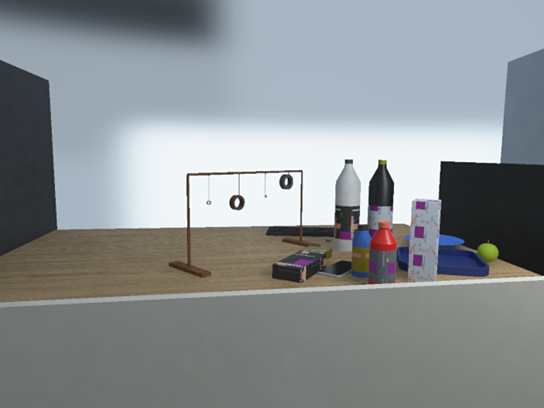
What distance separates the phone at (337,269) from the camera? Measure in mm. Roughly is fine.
1122 mm.
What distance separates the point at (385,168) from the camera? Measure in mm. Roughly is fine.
1366 mm.
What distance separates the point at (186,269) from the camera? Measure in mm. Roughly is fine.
1126 mm.
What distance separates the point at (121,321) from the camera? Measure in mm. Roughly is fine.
600 mm.
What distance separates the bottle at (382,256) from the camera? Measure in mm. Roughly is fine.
971 mm.
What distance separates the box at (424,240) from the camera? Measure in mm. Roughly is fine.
1015 mm.
